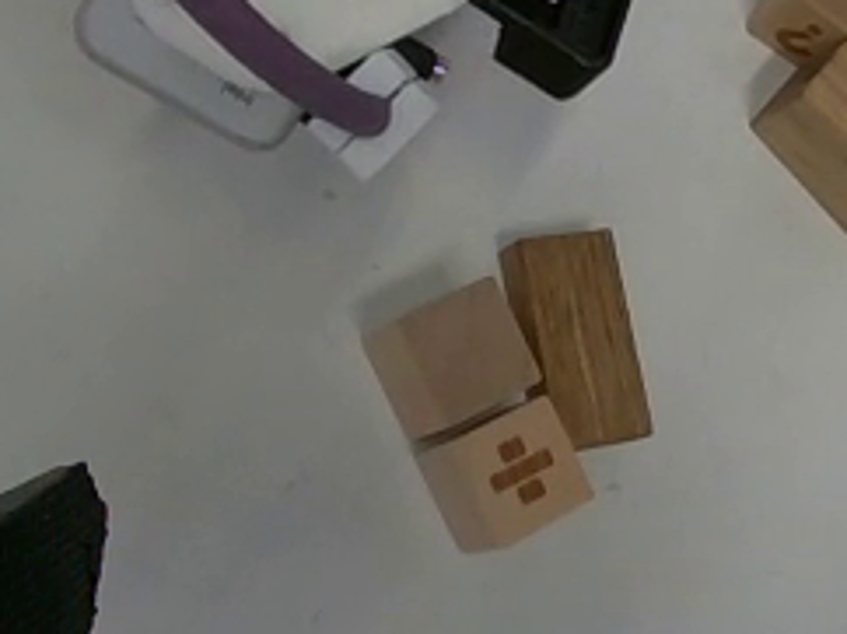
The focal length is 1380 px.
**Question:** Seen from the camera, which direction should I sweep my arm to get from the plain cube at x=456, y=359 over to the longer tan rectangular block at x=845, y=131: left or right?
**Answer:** right

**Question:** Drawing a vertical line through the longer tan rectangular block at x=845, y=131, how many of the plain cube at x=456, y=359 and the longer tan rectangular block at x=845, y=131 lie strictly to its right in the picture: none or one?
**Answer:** none

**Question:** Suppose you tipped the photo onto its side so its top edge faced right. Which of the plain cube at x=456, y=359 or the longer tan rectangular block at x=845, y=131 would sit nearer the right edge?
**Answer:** the longer tan rectangular block

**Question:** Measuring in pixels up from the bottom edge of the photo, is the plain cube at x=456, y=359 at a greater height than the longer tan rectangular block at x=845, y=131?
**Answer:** no

